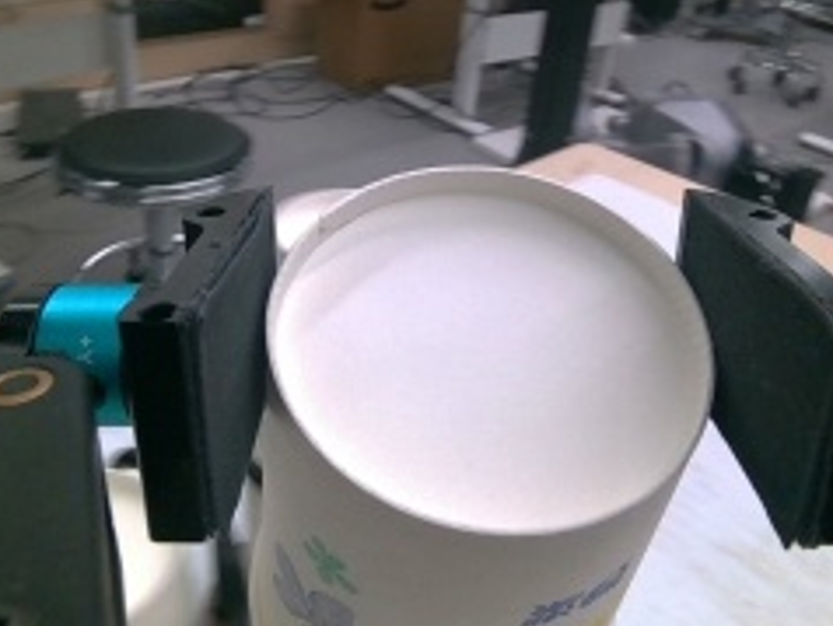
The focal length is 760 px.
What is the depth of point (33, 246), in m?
1.731
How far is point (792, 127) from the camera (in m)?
2.914
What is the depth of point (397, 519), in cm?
7.4
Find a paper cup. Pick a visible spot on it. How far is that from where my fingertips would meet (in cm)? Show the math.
Where the fingertips would meet: at (474, 287), depth ≈ 11.4 cm
Paper cup: at (495, 386), depth ≈ 8.5 cm
Ahead = object depth − fingertip depth = 8.5 − 11.4 = -2.9 cm
Right of the fingertips ≈ 0.0 cm
Down from the fingertips ≈ 0.9 cm
Total distance = √(ahead² + right² + down²) = √((-2.9)² + 0.0² + 0.9²) = 3.0 cm
